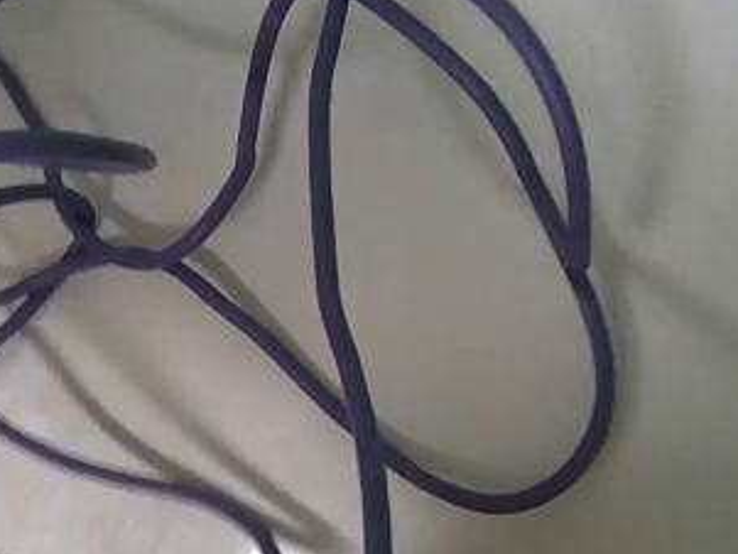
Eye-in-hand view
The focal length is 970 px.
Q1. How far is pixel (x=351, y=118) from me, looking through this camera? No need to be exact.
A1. 10 centimetres

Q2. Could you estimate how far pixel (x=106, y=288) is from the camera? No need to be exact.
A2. 11 centimetres

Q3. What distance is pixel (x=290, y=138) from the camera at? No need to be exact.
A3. 10 centimetres

